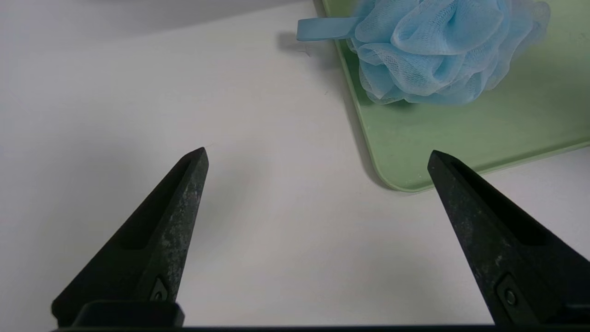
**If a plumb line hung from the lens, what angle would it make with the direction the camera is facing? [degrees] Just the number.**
10

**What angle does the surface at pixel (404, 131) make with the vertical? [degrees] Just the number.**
89

